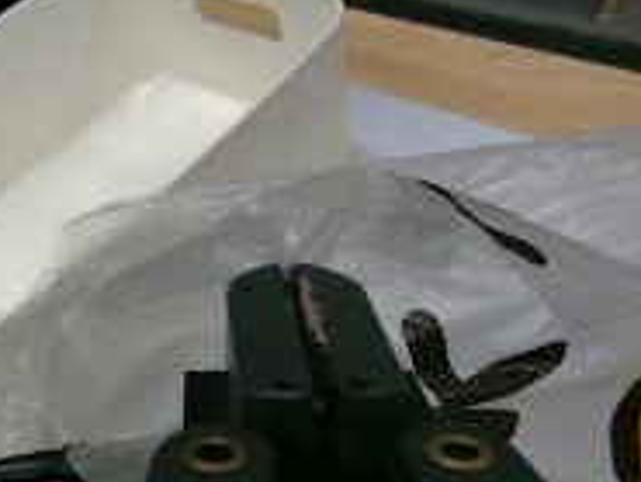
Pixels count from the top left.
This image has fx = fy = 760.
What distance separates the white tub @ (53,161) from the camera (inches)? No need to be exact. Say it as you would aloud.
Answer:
eighteen inches
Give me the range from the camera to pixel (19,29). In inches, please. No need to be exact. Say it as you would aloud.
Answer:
seventeen inches
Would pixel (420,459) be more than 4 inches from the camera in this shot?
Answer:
nope
